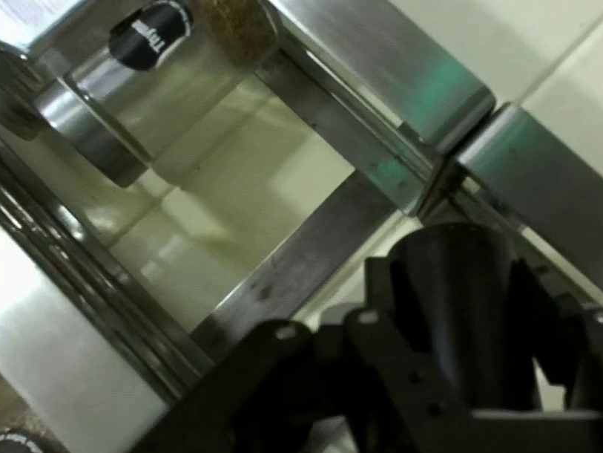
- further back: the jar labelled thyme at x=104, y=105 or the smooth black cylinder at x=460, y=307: The jar labelled thyme
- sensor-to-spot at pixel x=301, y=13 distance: 16 cm
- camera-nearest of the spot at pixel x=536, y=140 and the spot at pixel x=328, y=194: The spot at pixel x=536, y=140
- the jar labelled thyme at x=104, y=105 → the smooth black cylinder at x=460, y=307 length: 14 cm
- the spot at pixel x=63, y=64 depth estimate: 21 cm
